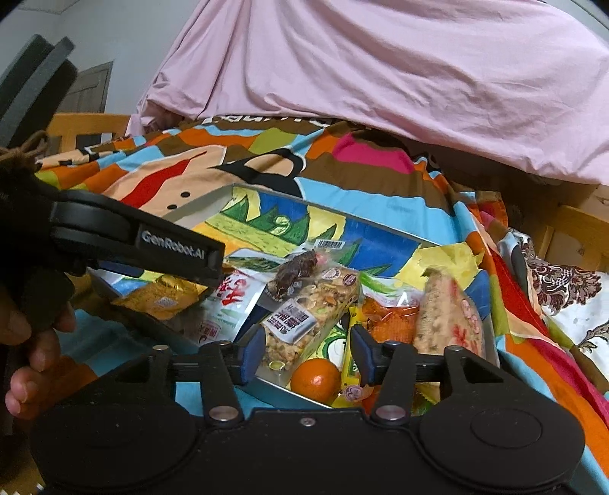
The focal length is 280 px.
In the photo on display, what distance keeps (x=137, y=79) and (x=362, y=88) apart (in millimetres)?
1128

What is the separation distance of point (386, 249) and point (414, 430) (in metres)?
0.310

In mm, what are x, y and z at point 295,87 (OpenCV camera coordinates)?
(-29, -409, 576)

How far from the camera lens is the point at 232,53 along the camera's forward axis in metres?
0.687

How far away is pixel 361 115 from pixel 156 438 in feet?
1.975

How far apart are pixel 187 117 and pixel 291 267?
2.281 ft

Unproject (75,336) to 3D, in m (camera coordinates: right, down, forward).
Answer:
(-0.192, 0.062, 0.171)

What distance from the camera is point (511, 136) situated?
1.326 ft

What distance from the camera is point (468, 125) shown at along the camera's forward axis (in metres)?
0.439

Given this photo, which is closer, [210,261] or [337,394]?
[210,261]

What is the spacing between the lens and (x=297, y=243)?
35.0 centimetres

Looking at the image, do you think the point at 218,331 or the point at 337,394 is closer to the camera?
the point at 337,394

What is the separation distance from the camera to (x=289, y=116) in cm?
56.1

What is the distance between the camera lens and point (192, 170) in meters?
0.411

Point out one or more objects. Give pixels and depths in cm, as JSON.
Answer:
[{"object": "nut bar", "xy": [315, 304], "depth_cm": 21.6}, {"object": "orange chip pack", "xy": [388, 316], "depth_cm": 20.6}, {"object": "small orange", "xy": [315, 380], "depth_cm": 16.1}, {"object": "rice bar", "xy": [449, 316], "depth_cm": 16.4}]

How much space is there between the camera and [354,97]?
525mm

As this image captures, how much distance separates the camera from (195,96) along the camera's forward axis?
0.679 m

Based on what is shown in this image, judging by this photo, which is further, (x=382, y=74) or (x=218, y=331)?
(x=382, y=74)
